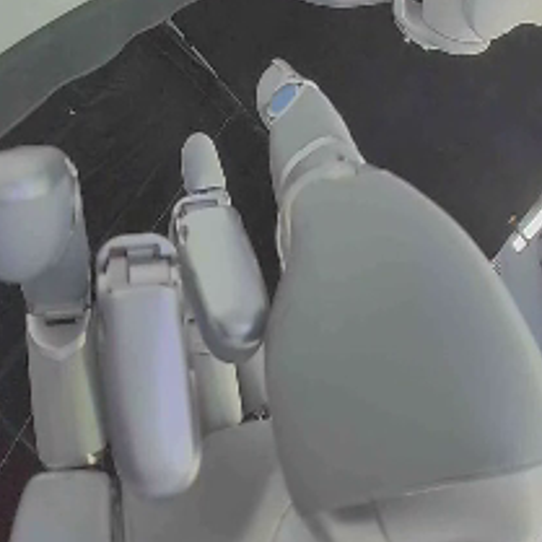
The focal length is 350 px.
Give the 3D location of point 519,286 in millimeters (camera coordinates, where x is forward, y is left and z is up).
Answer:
(2043, -1705, -136)

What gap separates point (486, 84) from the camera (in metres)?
0.817

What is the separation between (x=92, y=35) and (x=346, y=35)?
31.59 inches

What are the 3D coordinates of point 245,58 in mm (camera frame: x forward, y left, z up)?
(953, 83, 500)

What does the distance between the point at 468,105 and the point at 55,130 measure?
106.9cm

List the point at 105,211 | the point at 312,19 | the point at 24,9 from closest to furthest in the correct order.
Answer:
the point at 24,9 < the point at 105,211 < the point at 312,19

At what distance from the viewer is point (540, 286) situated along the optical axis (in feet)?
7.450

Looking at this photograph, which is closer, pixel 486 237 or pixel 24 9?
pixel 24 9

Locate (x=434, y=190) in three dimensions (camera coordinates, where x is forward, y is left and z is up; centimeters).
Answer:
(98.5, -50.1, 18.9)

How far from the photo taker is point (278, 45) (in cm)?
91.0

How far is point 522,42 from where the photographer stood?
73.8 centimetres

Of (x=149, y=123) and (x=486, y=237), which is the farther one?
(x=486, y=237)

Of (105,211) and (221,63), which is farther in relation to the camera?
(221,63)

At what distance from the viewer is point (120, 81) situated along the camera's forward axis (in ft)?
2.561

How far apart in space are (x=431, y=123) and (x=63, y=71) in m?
0.950

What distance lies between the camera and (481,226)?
1006 mm

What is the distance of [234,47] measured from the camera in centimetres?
94.4

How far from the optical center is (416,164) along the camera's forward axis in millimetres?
972

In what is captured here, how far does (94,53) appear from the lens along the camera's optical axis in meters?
0.270

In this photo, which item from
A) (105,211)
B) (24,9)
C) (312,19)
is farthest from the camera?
(312,19)

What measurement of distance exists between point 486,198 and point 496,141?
0.152 meters

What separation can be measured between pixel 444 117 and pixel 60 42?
0.974 m

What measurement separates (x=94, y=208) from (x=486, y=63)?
1054 millimetres
